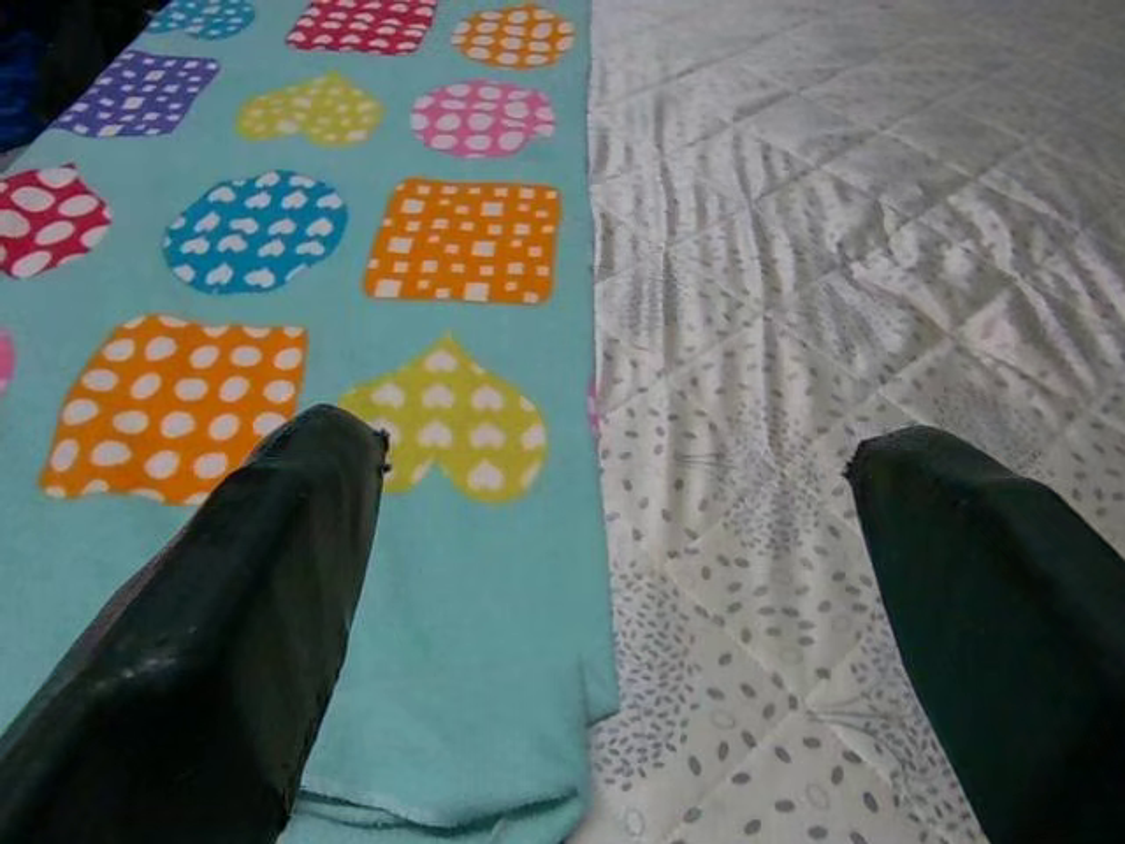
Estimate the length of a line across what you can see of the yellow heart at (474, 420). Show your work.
Real size: about 9.1 cm
Opposite edges: (392, 466), (521, 395)
Apparent size = sqrt((521 - 392)^2 + (466 - 395)^2) = 147 px
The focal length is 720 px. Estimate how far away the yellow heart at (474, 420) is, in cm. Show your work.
Distance = focal length * real size / apparent size = 720 * 9.1 / 147 = 44.6 cm
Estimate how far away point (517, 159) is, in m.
0.611
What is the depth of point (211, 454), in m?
0.415
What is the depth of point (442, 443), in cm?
42.7
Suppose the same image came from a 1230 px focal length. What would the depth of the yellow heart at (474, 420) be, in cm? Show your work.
Distance = focal length * real size / apparent size = 1230 * 9.1 / 147 = 76.1 cm
